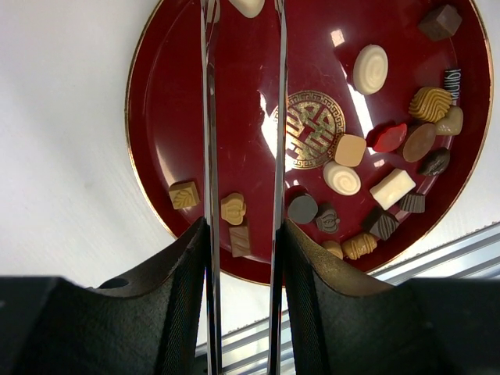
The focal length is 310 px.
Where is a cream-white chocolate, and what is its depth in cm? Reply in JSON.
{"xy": [398, 183], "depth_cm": 27.8}
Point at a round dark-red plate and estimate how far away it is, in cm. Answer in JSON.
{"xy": [329, 30], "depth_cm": 24.6}
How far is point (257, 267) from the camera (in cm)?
30.9
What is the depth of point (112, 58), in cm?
24.7
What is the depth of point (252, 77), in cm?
25.6
